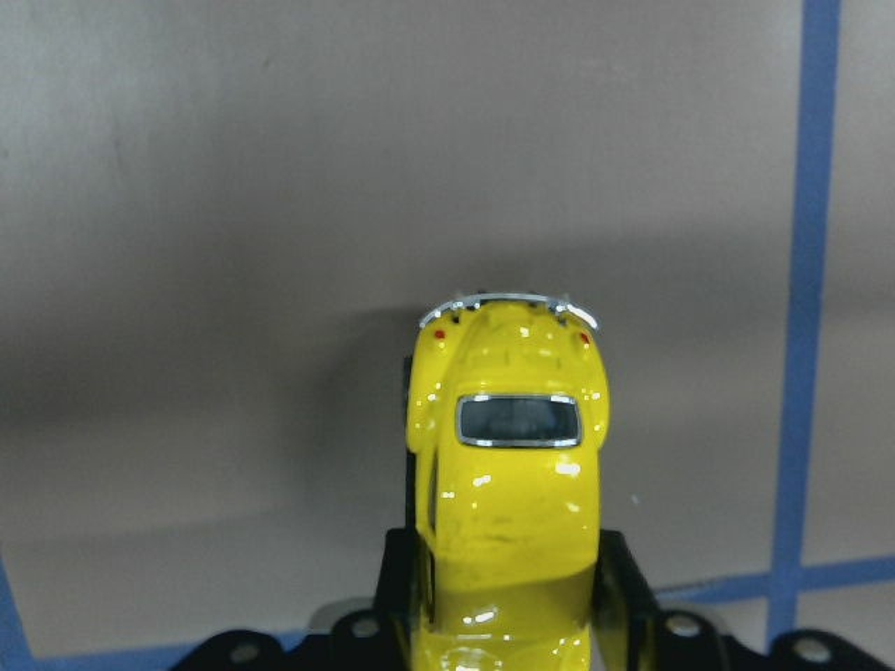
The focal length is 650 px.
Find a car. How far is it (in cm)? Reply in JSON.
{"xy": [511, 460], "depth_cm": 13.3}
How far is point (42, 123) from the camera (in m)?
0.159
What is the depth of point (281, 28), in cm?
15.8
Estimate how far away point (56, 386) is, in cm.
17.8
